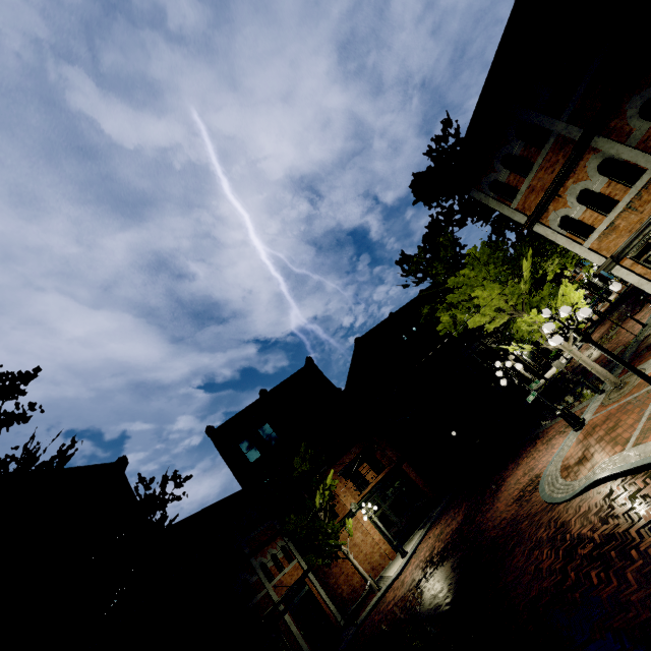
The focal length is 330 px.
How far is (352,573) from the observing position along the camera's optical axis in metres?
21.1

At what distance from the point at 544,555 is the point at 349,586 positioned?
56.5 ft

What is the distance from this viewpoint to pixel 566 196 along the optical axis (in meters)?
11.0

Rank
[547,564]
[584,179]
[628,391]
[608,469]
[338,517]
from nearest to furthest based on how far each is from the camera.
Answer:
[547,564] → [608,469] → [584,179] → [628,391] → [338,517]

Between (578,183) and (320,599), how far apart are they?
2454cm

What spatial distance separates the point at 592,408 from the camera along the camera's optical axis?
42.8 ft

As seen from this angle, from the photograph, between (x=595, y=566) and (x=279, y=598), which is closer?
(x=595, y=566)

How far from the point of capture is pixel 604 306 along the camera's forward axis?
35.5 meters

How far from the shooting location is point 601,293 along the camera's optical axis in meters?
38.3

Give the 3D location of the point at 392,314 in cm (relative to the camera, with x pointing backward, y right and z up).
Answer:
(-3416, 699, 112)

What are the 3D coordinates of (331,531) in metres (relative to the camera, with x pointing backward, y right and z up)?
(-19.52, 0.34, -12.35)

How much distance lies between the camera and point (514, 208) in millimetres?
12312

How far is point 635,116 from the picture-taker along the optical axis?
8.82m

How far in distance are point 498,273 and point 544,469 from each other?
805cm

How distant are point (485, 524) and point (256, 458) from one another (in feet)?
55.8

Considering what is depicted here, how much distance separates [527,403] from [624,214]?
20968mm

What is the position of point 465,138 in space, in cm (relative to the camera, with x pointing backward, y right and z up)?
(-1208, 519, 693)

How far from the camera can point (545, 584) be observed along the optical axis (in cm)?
714

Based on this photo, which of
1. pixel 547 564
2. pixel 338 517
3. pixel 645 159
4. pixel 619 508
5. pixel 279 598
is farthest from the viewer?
pixel 338 517

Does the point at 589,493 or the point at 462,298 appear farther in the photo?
the point at 462,298

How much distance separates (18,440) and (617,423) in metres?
107

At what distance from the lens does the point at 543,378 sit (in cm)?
2723

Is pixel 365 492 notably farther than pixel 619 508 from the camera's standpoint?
Yes
